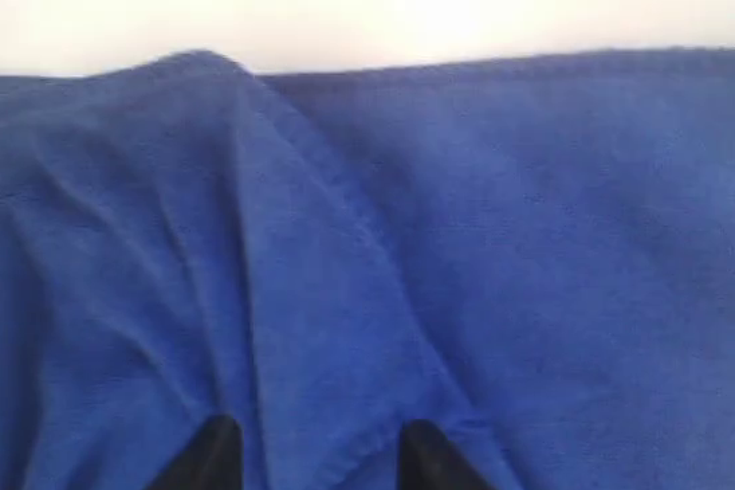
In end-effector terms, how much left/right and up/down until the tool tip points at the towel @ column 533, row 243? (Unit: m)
Correction is 0.056 m to the right and 0.025 m up.
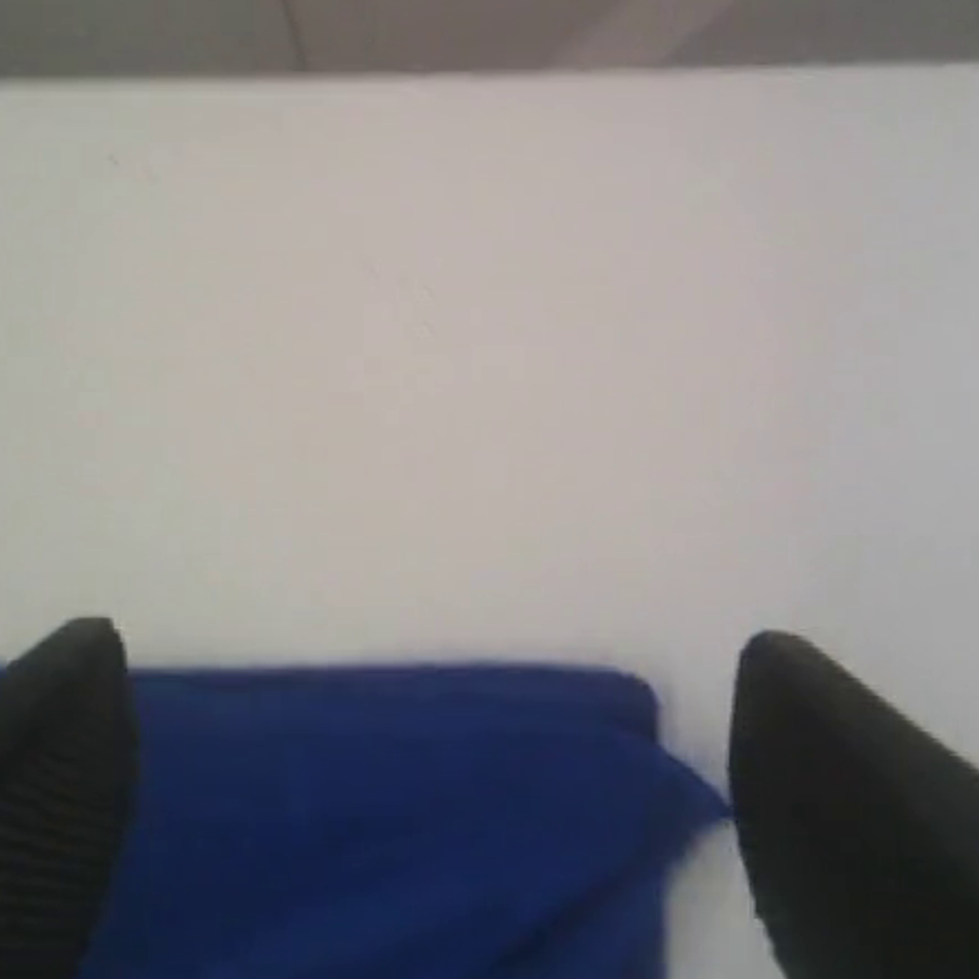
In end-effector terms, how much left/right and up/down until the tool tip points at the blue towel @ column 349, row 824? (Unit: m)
Correction is 0.020 m to the left and 0.130 m down.
